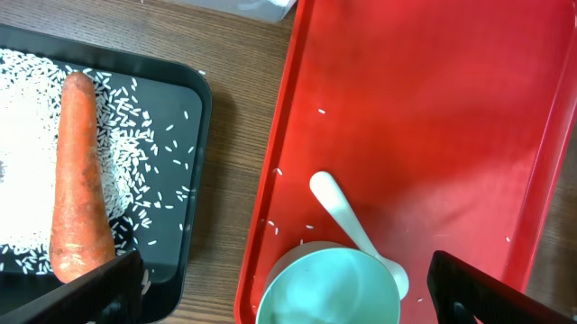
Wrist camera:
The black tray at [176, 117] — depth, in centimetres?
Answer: 23.4 centimetres
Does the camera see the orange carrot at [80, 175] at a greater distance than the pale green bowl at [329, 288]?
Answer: no
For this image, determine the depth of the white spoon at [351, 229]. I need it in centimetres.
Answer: 27.4 centimetres
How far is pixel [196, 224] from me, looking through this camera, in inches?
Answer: 9.8 inches
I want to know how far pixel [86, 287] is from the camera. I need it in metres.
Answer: 0.069 metres
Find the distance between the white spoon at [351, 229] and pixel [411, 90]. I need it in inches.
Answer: 5.6 inches
